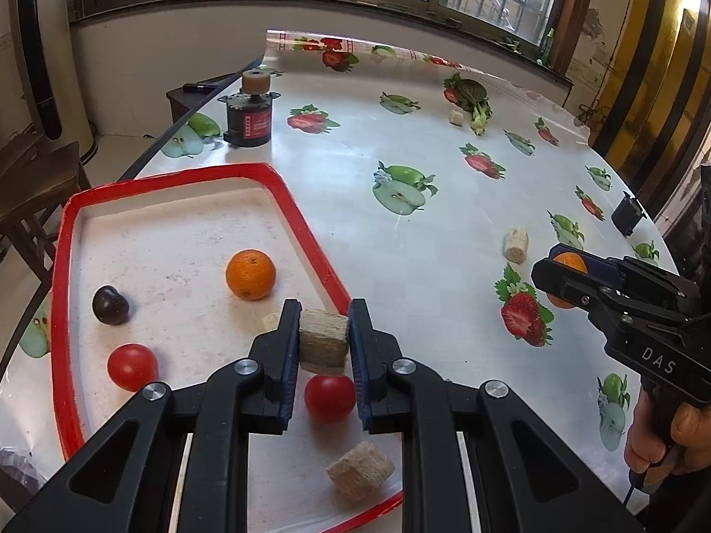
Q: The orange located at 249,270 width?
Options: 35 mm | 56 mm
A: 35 mm
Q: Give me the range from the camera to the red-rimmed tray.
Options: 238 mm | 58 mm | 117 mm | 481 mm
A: 238 mm
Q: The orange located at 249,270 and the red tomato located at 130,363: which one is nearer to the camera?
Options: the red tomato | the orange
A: the red tomato
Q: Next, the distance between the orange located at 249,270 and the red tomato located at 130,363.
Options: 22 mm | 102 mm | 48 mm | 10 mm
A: 102 mm
